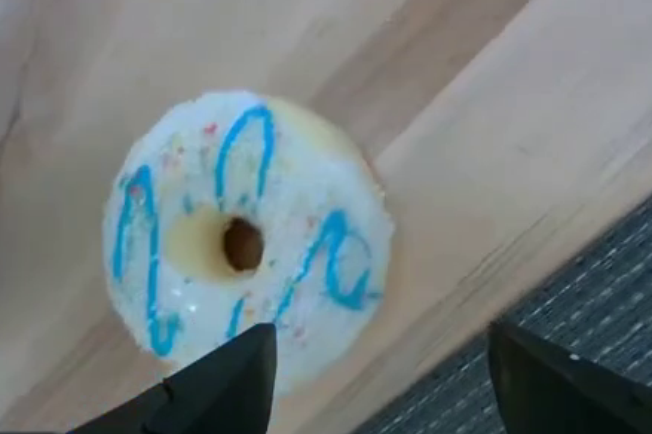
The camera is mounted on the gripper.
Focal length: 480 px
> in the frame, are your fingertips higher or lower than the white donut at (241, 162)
Lower
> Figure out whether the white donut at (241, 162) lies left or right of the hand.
Left
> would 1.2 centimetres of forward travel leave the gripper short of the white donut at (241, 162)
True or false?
True
